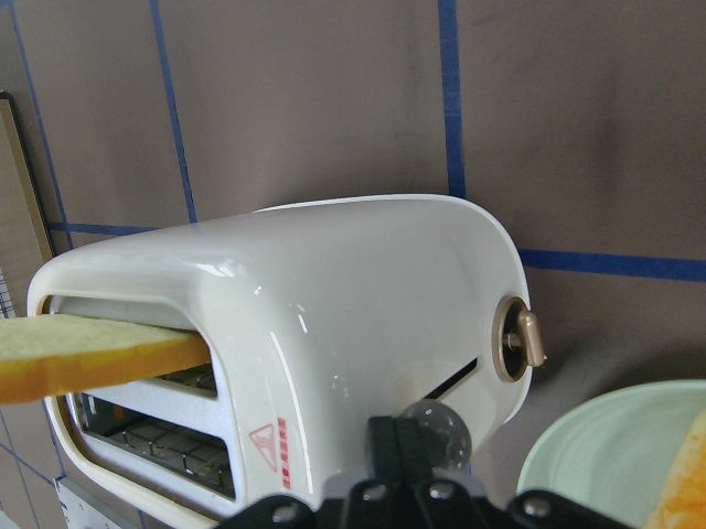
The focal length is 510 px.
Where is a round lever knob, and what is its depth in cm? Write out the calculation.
Position in the image: (438, 433)
Edge pixels: (420, 401), (465, 466)
Span in pixels = sqrt((465 - 420)**2 + (466 - 401)**2) = 79 px
True span ~ 2.3 cm
Distance from the camera = focal length * true span / span in pixels = 510 * 2.3 / 79 = 14.8 cm
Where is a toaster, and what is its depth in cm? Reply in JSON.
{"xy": [353, 285], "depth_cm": 17.2}
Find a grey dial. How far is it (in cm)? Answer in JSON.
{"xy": [515, 341], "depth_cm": 23.1}
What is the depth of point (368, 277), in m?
0.18
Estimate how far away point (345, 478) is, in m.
0.13
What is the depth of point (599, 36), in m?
0.22
